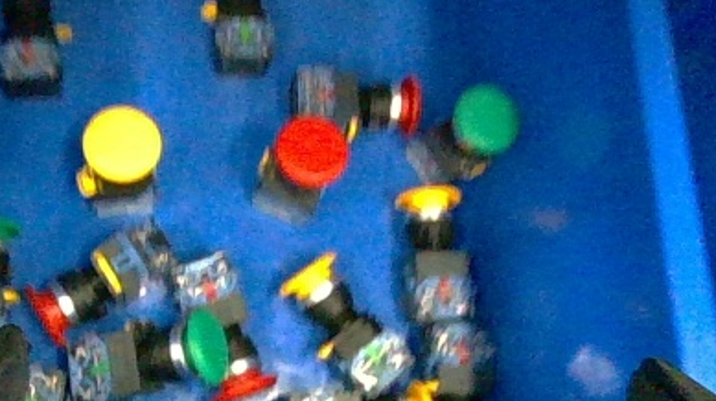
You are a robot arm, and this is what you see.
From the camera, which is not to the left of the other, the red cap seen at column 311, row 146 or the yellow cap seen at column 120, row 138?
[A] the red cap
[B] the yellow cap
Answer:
[A] the red cap
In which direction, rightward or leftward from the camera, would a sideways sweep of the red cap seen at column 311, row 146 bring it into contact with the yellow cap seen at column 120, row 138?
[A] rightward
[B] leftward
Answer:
[B] leftward
